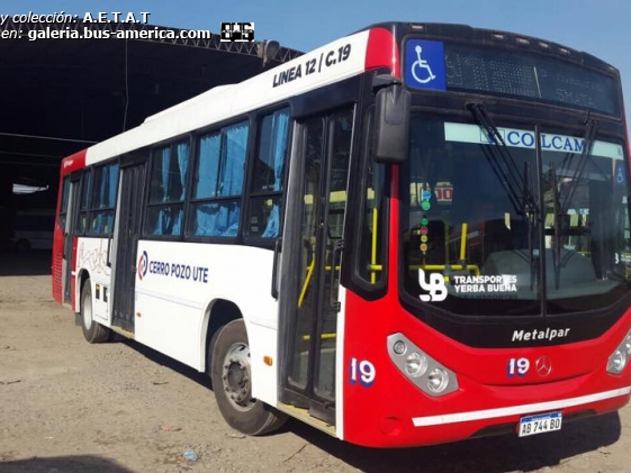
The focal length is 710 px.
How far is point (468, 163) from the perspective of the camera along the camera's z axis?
176 inches

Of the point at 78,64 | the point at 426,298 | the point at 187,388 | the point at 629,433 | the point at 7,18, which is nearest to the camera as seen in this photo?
the point at 426,298

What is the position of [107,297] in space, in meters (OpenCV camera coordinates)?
(-2.80, 0.82, 9.68)

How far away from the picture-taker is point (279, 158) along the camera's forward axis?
5525 mm

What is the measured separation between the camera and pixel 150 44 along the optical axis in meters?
24.2

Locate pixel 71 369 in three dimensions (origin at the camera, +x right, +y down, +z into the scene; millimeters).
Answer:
(-3019, 1644, 8918)

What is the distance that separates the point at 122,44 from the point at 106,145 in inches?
642

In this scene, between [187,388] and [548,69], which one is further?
[187,388]

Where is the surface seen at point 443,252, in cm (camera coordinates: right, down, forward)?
(79, 10, 438)

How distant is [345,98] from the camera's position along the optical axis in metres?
4.72

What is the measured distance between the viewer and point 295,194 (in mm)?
5251

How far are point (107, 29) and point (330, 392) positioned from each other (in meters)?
20.4

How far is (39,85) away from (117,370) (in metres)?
26.2

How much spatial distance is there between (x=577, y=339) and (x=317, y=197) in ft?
6.64

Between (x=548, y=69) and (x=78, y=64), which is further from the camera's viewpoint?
(x=78, y=64)

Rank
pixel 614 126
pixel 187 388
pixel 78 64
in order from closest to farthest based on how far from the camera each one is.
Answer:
pixel 614 126, pixel 187 388, pixel 78 64

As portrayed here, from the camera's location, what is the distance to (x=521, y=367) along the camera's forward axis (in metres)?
4.52

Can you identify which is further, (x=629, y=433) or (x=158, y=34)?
(x=158, y=34)

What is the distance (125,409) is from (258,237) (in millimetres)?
2501

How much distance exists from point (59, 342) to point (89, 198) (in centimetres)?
227

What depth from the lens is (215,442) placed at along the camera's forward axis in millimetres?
5861

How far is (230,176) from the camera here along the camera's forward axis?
6.34 metres

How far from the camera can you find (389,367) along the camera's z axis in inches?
166
